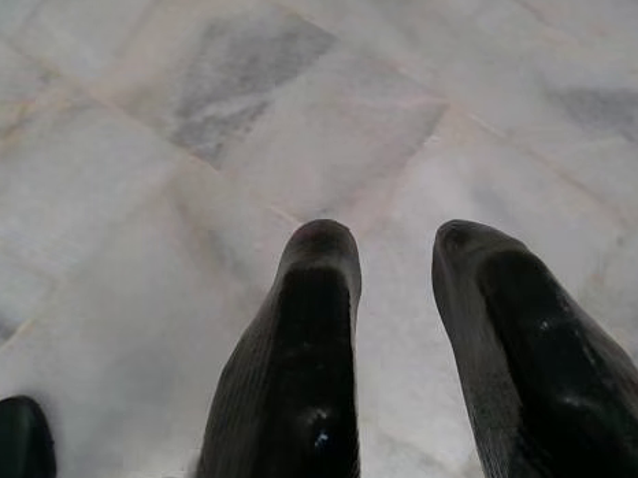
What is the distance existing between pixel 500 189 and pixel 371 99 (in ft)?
0.698

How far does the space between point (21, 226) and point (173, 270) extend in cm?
21.2

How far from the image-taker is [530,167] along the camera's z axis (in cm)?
72.4

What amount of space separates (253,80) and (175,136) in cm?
13.3

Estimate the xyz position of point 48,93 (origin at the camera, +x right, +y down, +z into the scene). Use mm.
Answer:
(-380, -205, 768)

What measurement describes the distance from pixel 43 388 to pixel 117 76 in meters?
0.421

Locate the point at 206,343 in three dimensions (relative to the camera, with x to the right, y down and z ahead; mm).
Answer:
(-138, 126, 689)

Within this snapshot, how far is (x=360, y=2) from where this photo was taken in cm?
78.4

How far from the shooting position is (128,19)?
0.794 metres

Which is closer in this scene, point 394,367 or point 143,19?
point 394,367

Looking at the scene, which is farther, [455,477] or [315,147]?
[315,147]

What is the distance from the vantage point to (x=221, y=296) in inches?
27.51

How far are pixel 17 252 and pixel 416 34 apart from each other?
617 mm

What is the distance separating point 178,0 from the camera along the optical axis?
2.617 feet

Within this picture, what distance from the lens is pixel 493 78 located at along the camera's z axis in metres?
0.758

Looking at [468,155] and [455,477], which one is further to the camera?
[468,155]

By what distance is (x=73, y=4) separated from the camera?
81.1cm

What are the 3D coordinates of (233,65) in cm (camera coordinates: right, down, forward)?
(-12.1, -24.6, 76.3)

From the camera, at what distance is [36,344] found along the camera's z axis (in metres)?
0.696

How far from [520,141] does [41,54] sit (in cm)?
69.4

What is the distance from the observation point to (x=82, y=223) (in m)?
0.722
